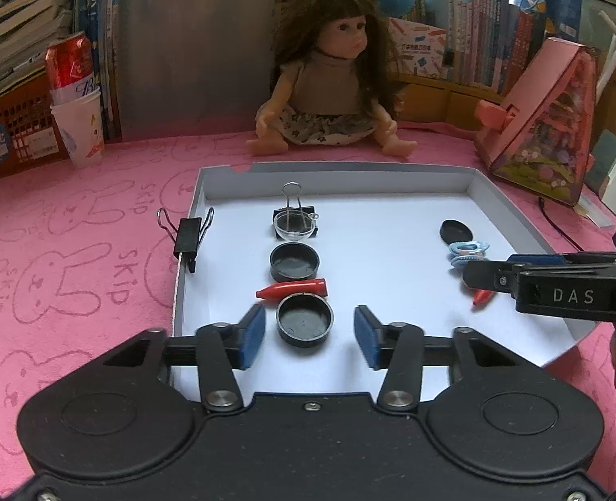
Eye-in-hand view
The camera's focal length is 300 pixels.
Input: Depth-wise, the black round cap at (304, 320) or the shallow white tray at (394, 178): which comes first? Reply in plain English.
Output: Between the black round cap at (304, 320) and the shallow white tray at (394, 178), the one closer to the camera is the black round cap.
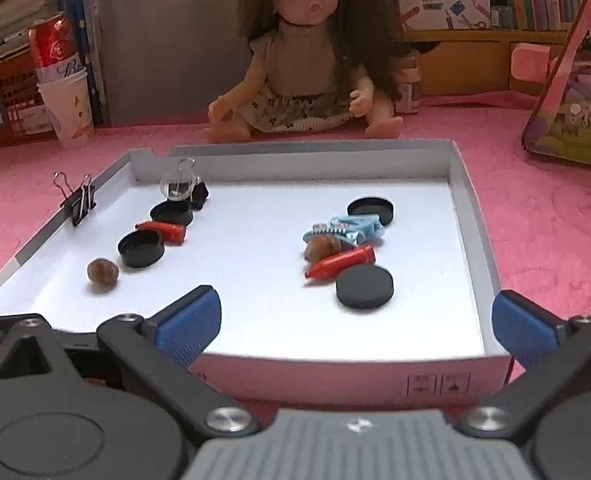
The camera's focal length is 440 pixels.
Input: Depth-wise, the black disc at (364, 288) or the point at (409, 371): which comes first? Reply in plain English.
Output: Between the black disc at (364, 288) and the point at (409, 371), the one closer to the camera is the point at (409, 371).
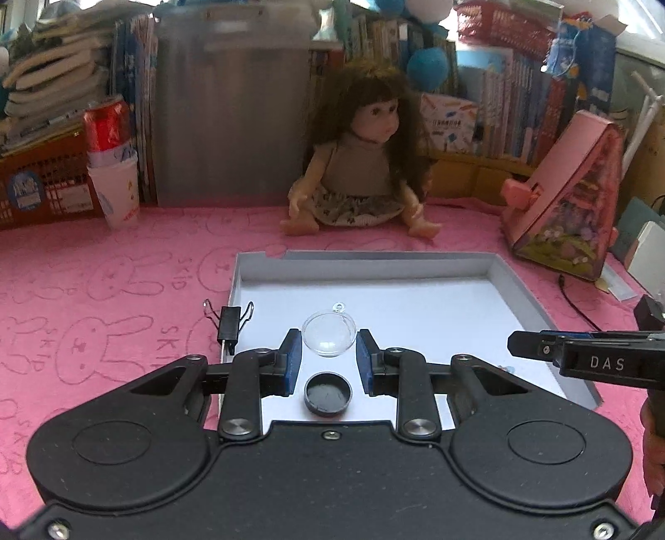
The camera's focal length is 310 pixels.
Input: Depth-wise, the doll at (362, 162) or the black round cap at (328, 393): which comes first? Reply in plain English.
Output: Between the doll at (362, 162) and the black round cap at (328, 393), the one closer to the camera is the black round cap.
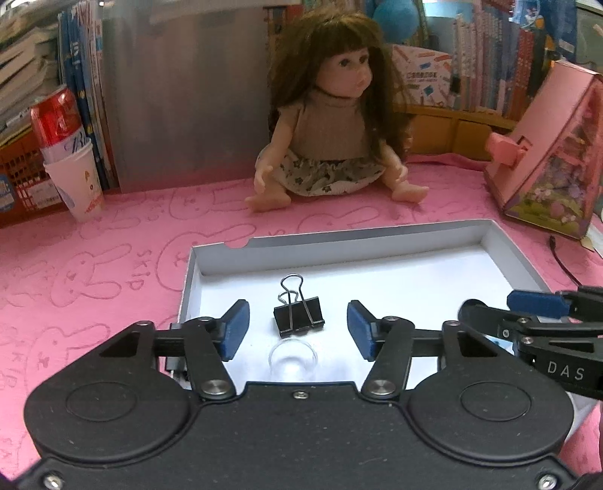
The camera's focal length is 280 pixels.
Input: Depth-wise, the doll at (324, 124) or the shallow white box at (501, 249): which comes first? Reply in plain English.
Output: Between the doll at (324, 124) and the shallow white box at (501, 249), the one closer to the camera is the shallow white box.
